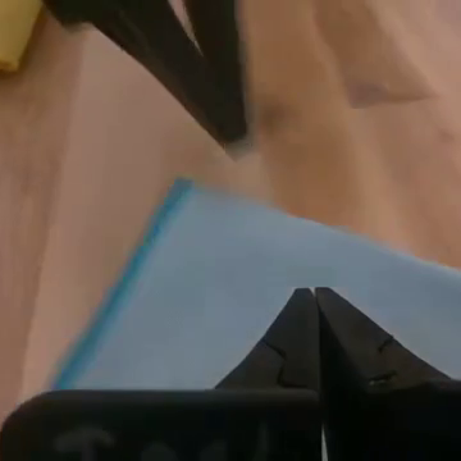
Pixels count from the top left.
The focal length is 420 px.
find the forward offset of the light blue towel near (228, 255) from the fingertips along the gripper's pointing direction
0.042 m
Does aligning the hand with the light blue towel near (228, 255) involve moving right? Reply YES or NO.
NO
